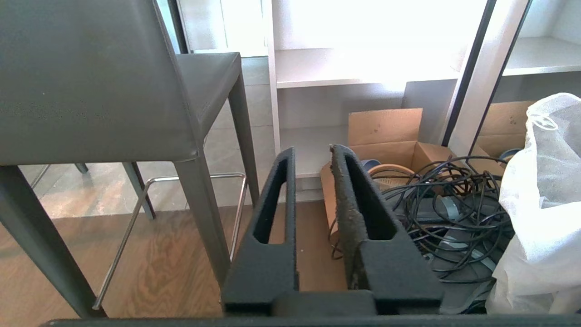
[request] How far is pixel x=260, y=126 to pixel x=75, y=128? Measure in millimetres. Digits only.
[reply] 1156
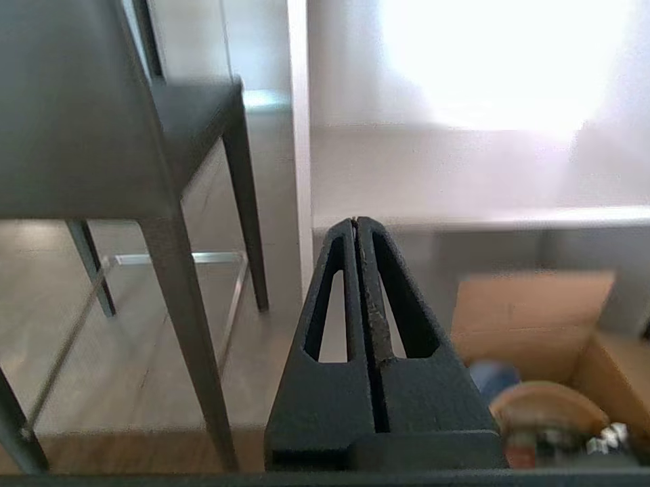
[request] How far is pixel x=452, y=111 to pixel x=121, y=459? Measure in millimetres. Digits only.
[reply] 870
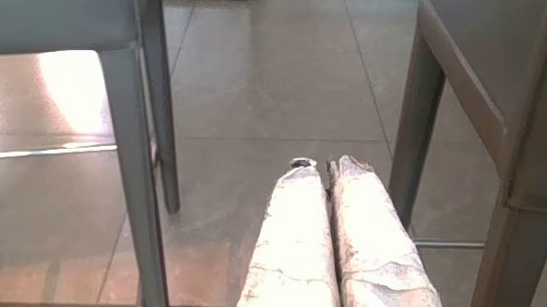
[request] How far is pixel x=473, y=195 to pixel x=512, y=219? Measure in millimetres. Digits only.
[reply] 936
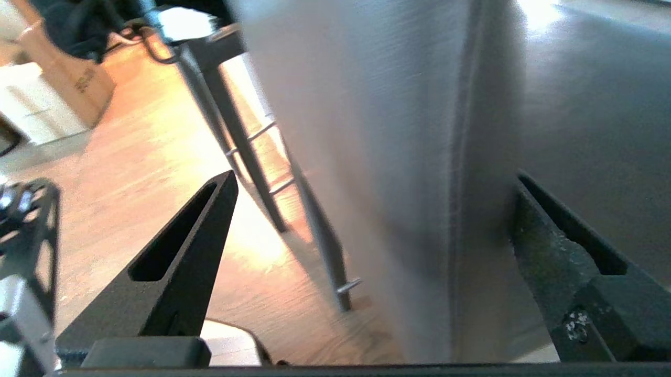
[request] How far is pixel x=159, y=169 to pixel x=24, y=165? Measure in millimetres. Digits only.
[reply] 817
